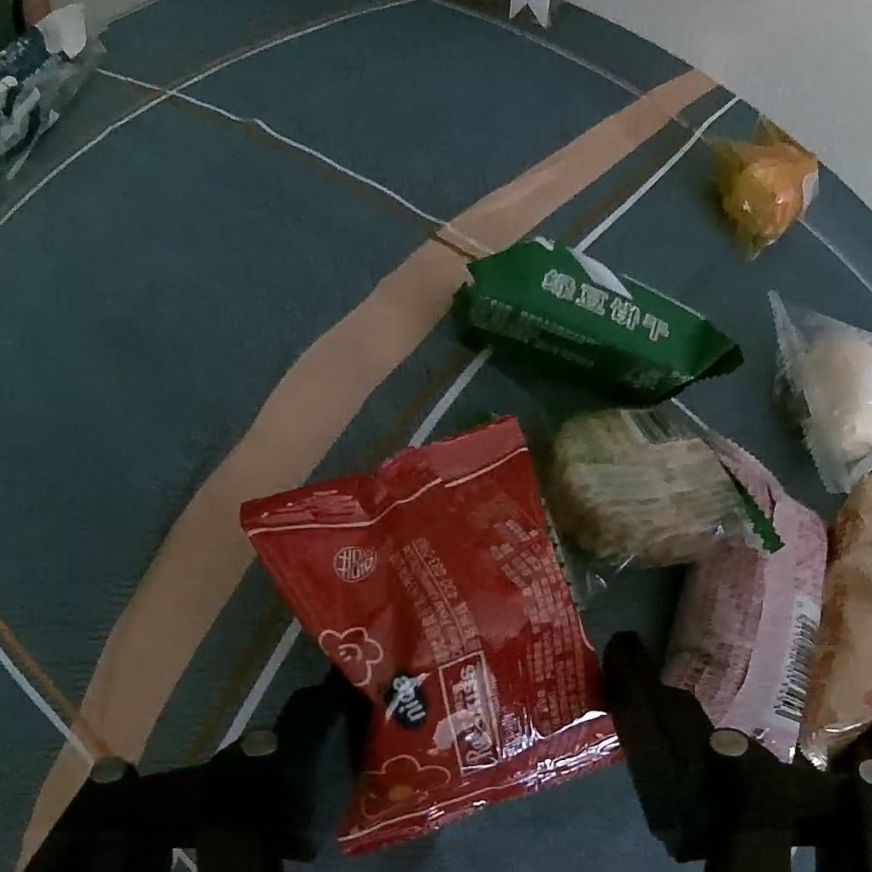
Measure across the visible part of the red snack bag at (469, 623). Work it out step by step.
Real size ≈ 4.9 cm
Edges: (335, 667), (570, 591)
Size in the image = √((570 − 335)² + (667 − 591)²) = 247 px
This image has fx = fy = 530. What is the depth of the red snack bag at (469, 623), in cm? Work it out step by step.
Depth = focal length × real size ÷ size in the image = 530 × 4.9 ÷ 247 = 10.5 cm
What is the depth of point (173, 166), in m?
0.157
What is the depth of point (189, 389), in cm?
13.7
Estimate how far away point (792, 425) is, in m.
0.197
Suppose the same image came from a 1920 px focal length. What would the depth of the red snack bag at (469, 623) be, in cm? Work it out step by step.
Depth = focal length × real size ÷ size in the image = 1920 × 4.9 ÷ 247 = 38.1 cm
